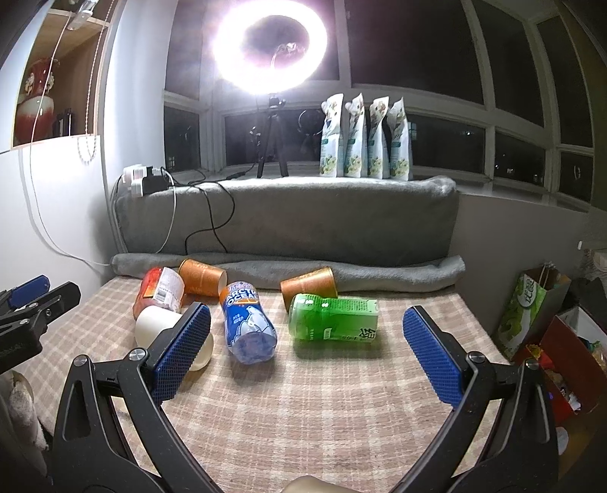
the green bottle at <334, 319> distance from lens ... 29.3 cm
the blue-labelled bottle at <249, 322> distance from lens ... 26.6 cm
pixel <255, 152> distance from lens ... 122.2 cm
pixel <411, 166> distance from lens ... 55.7 cm
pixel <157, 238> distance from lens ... 50.8 cm
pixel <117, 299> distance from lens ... 38.7 cm
